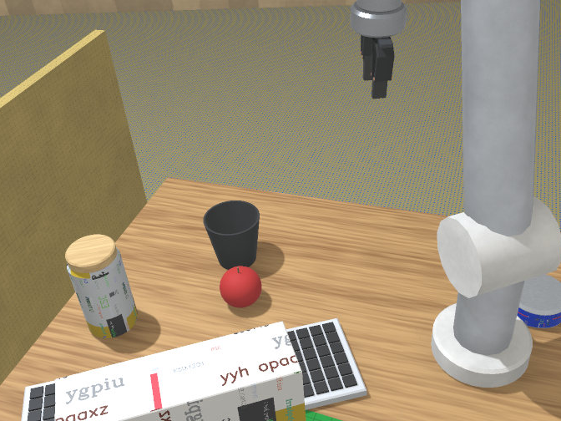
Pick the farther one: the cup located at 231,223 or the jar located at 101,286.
the cup
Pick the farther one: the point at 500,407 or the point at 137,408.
the point at 500,407
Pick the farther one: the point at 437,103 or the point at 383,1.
the point at 437,103
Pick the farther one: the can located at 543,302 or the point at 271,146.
the point at 271,146
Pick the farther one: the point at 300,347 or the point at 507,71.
the point at 300,347
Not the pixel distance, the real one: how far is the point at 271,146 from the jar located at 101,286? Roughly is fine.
roughly 1.80 metres
